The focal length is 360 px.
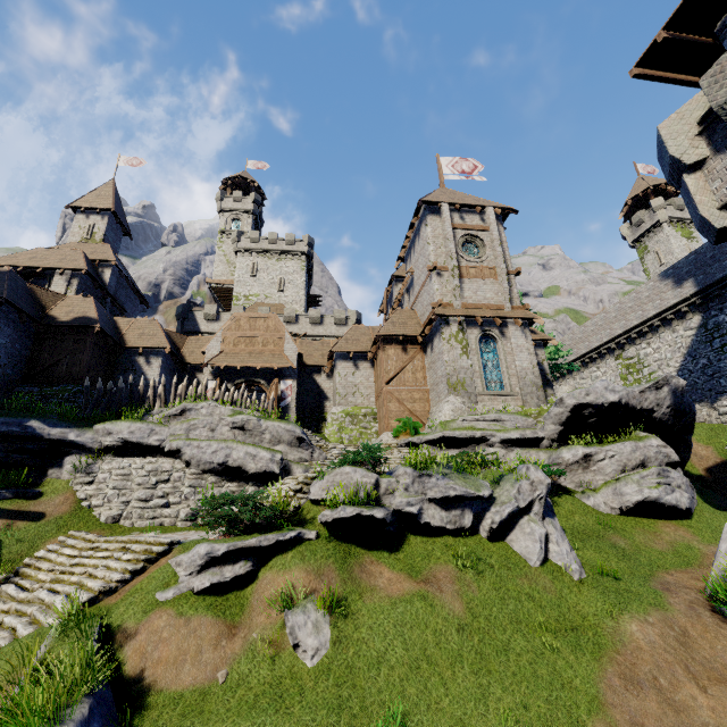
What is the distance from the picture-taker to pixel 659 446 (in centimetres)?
1498

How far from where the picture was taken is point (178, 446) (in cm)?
1533

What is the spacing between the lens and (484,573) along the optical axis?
31.8 feet

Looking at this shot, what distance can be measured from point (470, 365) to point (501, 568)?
13052 mm

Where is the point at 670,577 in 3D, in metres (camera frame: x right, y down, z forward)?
(8.90, 6.20, 10.53)

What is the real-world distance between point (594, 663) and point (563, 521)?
5941mm

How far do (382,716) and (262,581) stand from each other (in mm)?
3728

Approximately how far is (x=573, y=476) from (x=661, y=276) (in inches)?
731

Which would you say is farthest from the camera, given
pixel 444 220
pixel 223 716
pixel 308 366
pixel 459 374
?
pixel 308 366

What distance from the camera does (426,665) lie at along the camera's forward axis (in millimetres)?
7496

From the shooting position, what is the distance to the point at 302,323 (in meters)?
43.8

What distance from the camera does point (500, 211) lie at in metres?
25.9

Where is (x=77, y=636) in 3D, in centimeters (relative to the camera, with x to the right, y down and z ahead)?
(-565, 540, 718)

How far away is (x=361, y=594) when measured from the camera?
888 centimetres

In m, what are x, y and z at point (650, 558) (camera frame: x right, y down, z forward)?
(9.06, 6.15, 11.48)

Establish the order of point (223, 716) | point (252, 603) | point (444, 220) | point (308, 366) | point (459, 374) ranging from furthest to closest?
point (308, 366) → point (444, 220) → point (459, 374) → point (252, 603) → point (223, 716)

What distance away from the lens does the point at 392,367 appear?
2419 centimetres

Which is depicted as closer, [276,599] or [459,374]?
[276,599]

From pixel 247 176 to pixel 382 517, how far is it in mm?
64922

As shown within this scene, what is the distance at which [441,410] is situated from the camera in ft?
67.1

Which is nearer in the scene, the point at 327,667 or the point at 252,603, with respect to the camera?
the point at 327,667

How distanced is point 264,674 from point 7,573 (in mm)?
9643

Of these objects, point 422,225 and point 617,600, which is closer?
point 617,600
